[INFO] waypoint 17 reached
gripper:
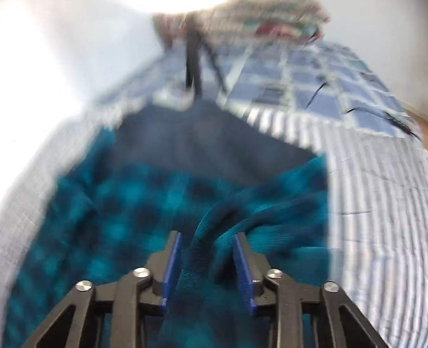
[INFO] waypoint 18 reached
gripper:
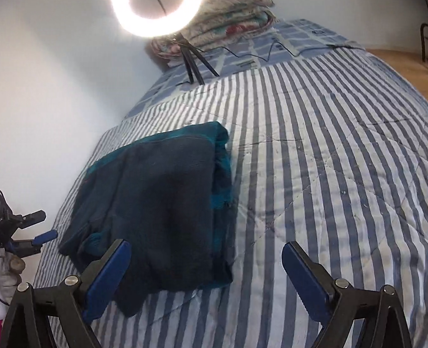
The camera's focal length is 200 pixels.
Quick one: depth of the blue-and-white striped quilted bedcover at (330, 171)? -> 20.0 cm
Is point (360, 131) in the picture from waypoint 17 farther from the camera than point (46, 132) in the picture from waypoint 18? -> nope
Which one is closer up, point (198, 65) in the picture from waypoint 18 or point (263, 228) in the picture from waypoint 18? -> point (263, 228) in the picture from waypoint 18
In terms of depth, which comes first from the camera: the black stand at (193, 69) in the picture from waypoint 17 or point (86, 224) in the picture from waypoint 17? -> point (86, 224) in the picture from waypoint 17
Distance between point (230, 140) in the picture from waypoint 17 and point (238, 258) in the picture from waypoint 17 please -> 20.4 cm
